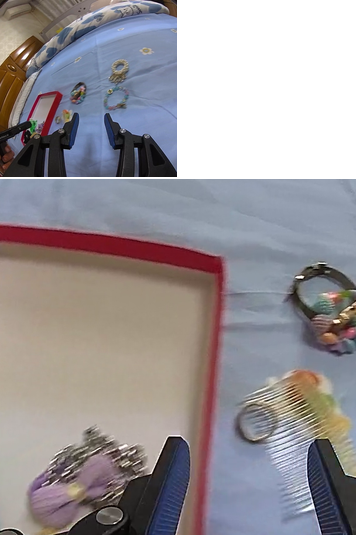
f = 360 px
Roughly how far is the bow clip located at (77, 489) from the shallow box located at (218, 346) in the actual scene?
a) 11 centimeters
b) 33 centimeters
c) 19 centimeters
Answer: a)
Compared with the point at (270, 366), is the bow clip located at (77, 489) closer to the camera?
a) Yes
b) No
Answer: a)
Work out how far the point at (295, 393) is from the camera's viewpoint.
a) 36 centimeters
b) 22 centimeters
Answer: b)
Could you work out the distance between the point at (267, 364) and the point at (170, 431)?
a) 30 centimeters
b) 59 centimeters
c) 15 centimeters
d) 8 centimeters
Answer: d)
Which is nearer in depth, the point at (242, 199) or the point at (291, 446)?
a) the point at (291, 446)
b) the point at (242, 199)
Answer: a)
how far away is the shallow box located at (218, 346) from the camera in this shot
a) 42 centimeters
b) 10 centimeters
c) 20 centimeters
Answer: c)
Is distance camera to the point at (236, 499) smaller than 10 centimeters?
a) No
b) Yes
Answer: a)
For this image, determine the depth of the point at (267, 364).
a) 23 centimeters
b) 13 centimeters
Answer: a)
